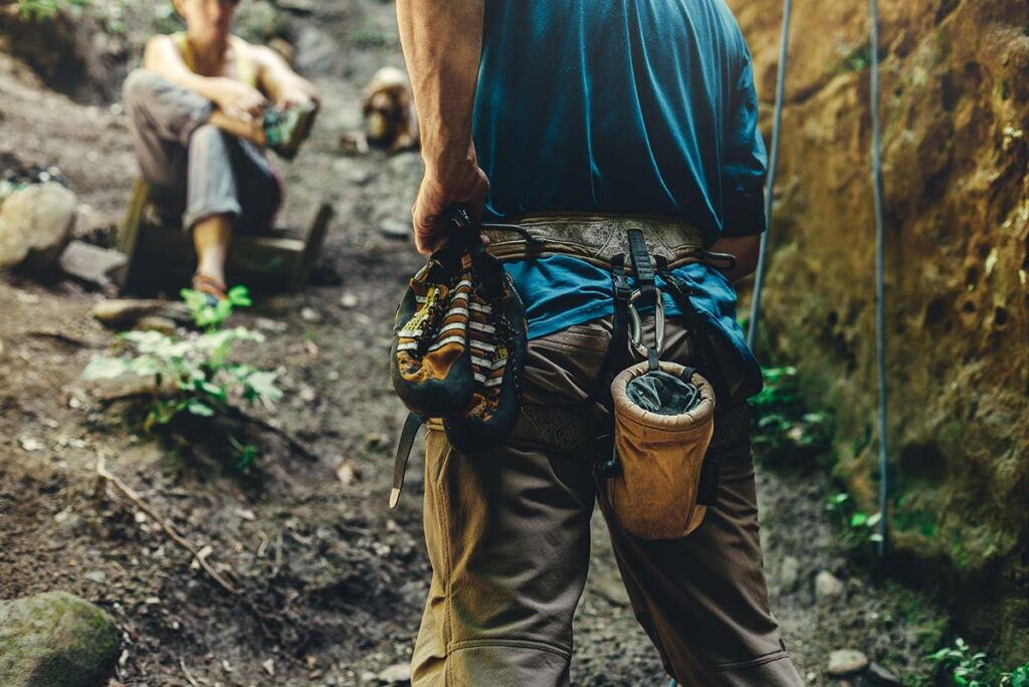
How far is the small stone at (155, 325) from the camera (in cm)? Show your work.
Edges: (136, 321), (176, 327)
Real size ≈ 18.6 cm
Apparent size = √((176 - 136)² + (327 - 321)²) = 40 px
Focal length ≈ 840 px
Distance from the camera = focal length × real size / apparent size = 840 × 18.6 / 40 = 390.6 cm
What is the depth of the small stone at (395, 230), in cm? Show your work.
Edges: (378, 226), (411, 231)
Real size ≈ 23.0 cm
Apparent size = √((411 - 378)² + (231 - 226)²) = 33 px
Distance from the camera = focal length × real size / apparent size = 840 × 23.0 / 33 = 585.5 cm
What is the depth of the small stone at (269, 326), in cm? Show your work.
Edges: (255, 322), (287, 329)
Real size ≈ 17.4 cm
Apparent size = √((287 - 255)² + (329 - 322)²) = 33 px
Distance from the camera = focal length × real size / apparent size = 840 × 17.4 / 33 = 442.9 cm
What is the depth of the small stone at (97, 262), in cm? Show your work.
Edges: (60, 255), (123, 274)
Real size ≈ 34.2 cm
Apparent size = √((123 - 60)² + (274 - 255)²) = 66 px
Distance from the camera = focal length × real size / apparent size = 840 × 34.2 / 66 = 435.3 cm
